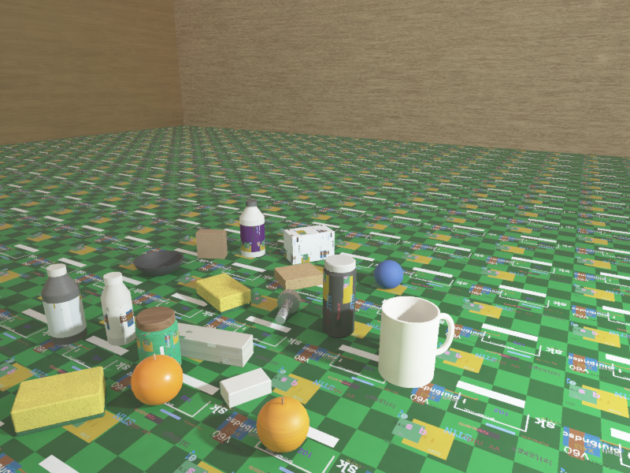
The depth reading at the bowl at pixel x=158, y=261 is 1.165 m.
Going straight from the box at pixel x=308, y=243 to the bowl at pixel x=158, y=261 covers 0.388 m.
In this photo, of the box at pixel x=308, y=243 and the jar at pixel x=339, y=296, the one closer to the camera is the jar.
